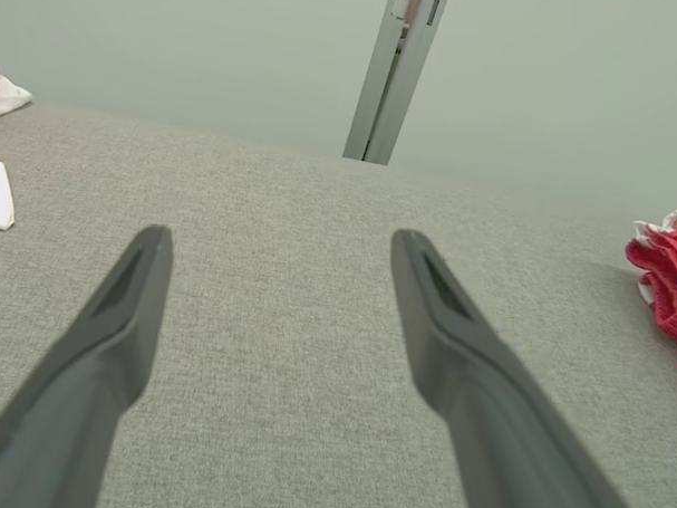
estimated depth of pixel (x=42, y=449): 6.1cm
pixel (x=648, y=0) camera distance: 78.6cm
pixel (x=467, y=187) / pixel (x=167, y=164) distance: 28.2cm
